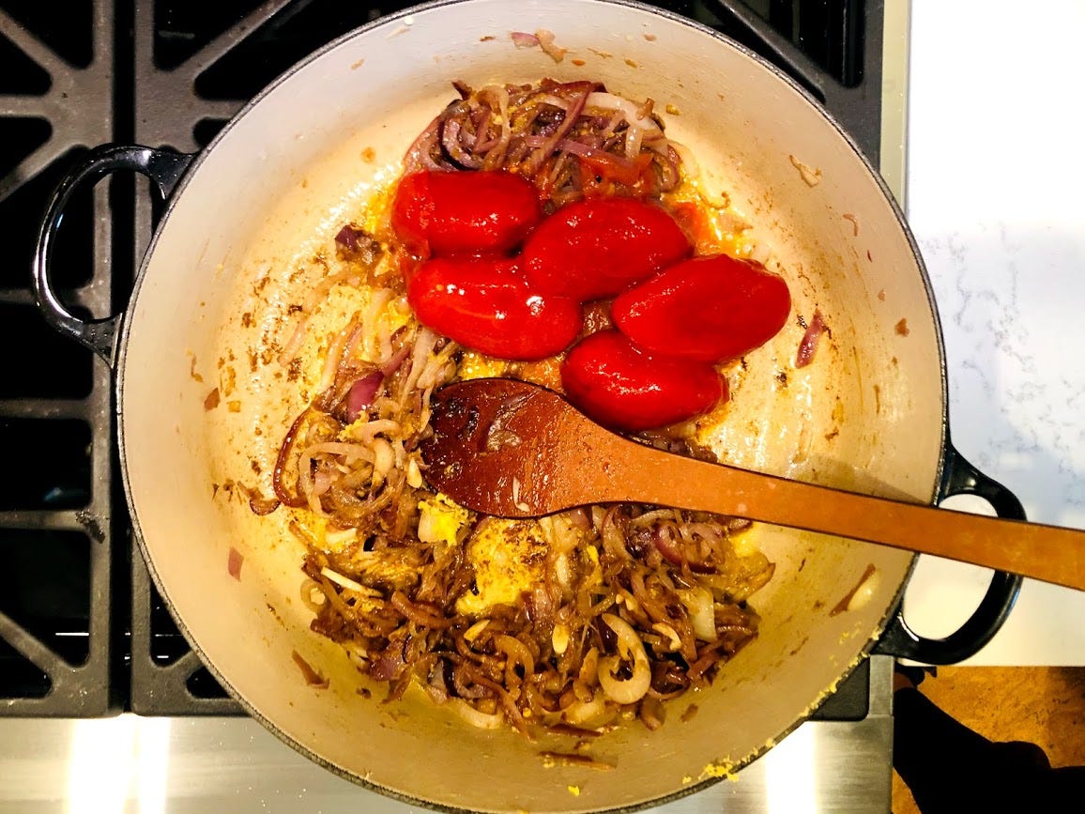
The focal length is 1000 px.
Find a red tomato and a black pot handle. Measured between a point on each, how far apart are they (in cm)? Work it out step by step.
Red tomato: at (704, 308), depth ~ 39.3 cm
Black pot handle: at (54, 214), depth ~ 35.7 cm
Difference in the image plane ~ 23.9 cm
Depth difference = 39.3 - 35.7 = 3.6 cm
Distance = sqrt(difference in the image plane**2 + depth difference**2) = sqrt(23.9**2 + 3.6**2) = 24.2 cm
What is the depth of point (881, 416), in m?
0.402
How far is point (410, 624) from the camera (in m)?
0.408
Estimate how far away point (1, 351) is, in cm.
42.3
